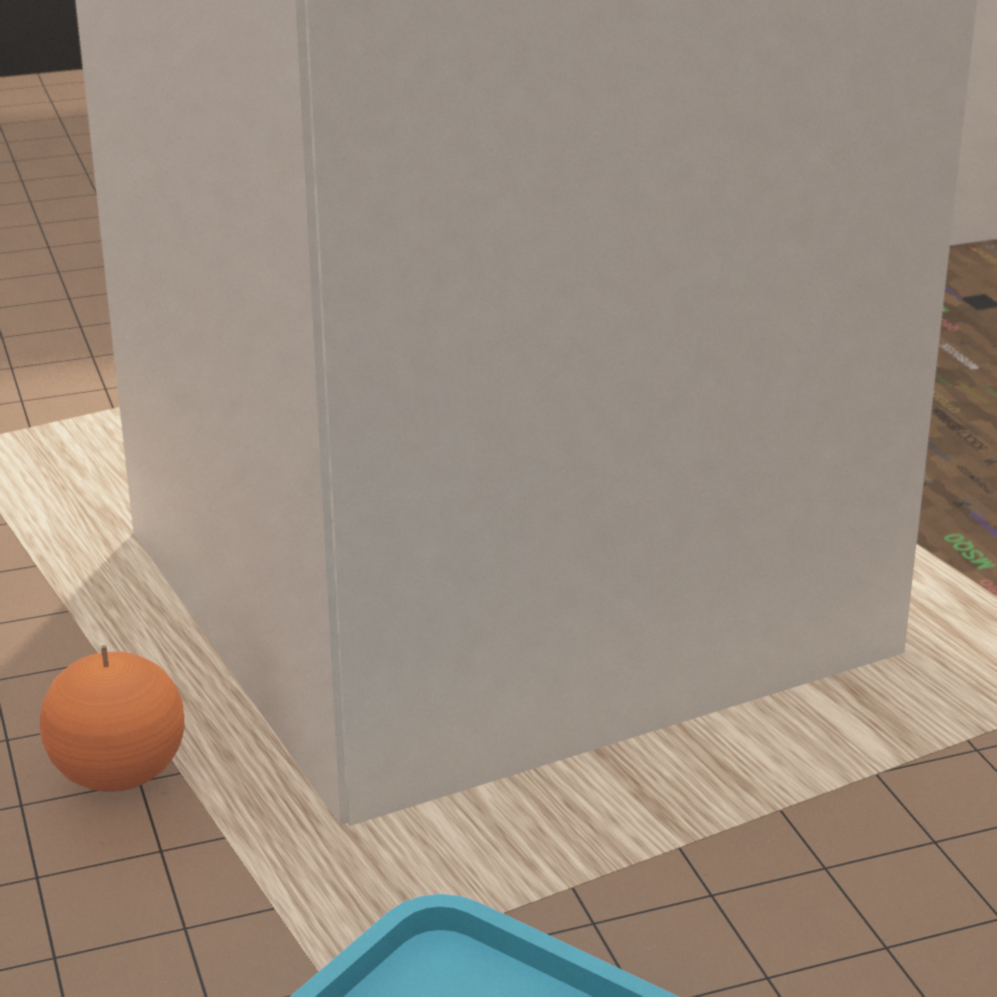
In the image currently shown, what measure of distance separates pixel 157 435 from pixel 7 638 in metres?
0.128

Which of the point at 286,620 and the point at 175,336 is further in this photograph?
the point at 175,336

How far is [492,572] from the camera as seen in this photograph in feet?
2.750

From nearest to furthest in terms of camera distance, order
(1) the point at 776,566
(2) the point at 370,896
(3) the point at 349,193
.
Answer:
(3) the point at 349,193 → (2) the point at 370,896 → (1) the point at 776,566

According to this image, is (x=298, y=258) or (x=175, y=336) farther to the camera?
(x=175, y=336)

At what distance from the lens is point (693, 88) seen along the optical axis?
2.558 ft

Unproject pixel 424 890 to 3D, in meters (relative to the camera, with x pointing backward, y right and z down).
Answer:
(-0.824, -0.031, 0.164)

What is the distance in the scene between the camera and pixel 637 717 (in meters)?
0.915

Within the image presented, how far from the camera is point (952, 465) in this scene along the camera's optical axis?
2.608 meters

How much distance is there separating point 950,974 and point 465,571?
255mm

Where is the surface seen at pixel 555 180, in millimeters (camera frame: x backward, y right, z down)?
(-769, 22, -124)

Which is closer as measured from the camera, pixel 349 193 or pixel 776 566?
pixel 349 193

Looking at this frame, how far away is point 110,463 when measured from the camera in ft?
3.831

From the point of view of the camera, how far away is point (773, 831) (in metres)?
0.858

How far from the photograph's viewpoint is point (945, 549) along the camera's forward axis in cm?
241.1

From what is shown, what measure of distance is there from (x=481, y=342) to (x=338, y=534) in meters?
0.096

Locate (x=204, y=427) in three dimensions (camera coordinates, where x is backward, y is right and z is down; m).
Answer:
(-0.915, -0.137, -0.033)

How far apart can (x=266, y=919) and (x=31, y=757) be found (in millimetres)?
166

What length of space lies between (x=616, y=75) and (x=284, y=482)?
0.712 ft

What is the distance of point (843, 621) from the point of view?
3.124 feet

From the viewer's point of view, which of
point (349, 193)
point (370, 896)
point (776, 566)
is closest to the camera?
point (349, 193)

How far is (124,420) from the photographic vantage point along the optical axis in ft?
3.456

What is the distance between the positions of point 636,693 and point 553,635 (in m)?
0.063
